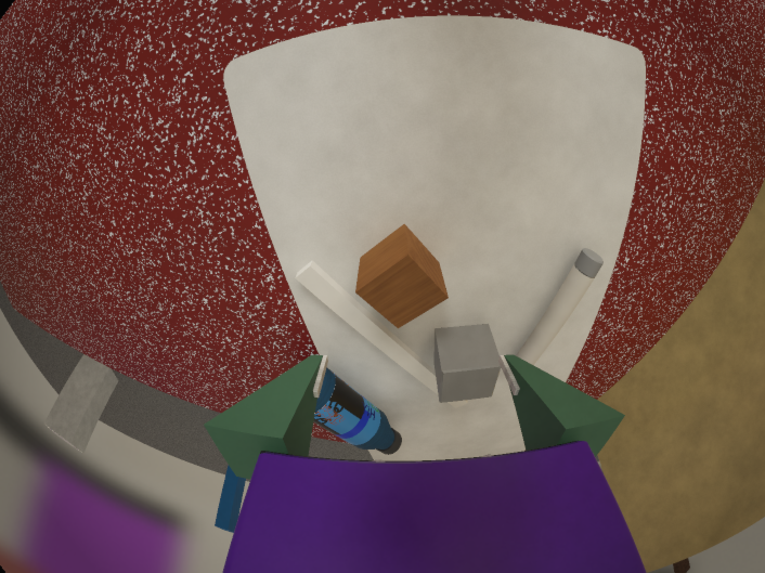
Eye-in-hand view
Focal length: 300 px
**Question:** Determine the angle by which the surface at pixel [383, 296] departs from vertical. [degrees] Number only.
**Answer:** 90

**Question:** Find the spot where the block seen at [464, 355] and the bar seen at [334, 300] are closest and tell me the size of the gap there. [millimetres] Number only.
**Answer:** 6

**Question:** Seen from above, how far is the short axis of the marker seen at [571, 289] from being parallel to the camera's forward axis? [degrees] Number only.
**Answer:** 79

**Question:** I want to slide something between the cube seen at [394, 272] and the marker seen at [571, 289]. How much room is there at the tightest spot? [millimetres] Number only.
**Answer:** 94

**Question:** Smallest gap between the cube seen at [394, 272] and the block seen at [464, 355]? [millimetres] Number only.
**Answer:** 45

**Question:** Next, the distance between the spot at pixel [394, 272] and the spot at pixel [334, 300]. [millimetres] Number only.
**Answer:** 64

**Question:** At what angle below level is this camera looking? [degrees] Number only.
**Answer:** 53

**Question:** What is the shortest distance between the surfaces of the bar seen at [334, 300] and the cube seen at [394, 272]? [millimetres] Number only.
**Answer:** 25

